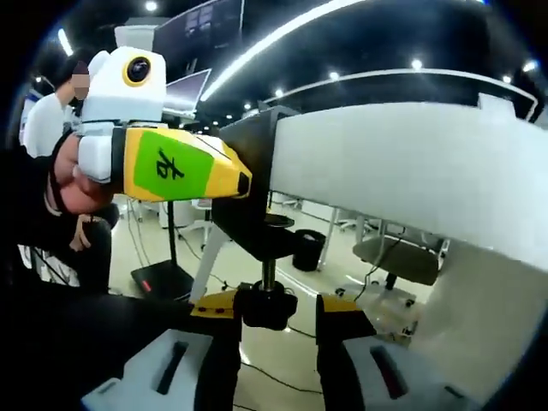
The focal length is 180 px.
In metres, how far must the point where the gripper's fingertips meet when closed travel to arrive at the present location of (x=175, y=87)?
0.946

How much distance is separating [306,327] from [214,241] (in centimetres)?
62.7

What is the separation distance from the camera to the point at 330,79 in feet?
9.200

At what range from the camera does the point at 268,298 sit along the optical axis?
98 millimetres

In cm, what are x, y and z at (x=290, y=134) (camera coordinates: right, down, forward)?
(0.3, -2.2, 5.2)

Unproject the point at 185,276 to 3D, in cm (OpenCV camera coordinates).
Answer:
(-58.4, 42.4, 92.1)

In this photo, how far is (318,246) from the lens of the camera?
1411mm

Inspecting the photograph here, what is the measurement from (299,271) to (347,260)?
0.574 meters

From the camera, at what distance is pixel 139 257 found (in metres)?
1.072

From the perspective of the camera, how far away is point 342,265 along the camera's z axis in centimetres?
156.3

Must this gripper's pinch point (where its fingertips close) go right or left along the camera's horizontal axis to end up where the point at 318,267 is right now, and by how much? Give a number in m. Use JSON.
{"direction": "right", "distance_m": 0.307}

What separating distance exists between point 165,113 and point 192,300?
0.836m

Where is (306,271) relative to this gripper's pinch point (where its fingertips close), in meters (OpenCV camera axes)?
(0.183, 0.478, 1.261)

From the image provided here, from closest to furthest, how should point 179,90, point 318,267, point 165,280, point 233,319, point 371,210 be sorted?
1. point 371,210
2. point 233,319
3. point 179,90
4. point 165,280
5. point 318,267

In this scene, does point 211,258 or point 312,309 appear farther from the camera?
point 312,309

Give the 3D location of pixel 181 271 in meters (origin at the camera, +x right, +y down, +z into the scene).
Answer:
(-0.634, 0.414, 0.954)

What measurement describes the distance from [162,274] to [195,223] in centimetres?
85.3

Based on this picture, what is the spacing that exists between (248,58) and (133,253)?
3.093 m

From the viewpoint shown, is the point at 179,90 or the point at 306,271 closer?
the point at 179,90

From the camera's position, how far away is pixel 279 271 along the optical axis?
1.346 metres

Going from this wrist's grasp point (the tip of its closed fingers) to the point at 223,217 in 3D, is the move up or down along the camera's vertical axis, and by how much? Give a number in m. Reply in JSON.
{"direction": "up", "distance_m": 0.050}

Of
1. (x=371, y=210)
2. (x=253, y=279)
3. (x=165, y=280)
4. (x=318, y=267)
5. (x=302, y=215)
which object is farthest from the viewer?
(x=302, y=215)

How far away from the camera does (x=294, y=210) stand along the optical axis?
359.2 cm

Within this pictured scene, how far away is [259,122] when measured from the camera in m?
0.058

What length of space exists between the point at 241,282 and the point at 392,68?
3.516 metres

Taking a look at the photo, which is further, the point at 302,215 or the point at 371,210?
the point at 302,215

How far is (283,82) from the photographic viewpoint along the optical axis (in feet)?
10.964
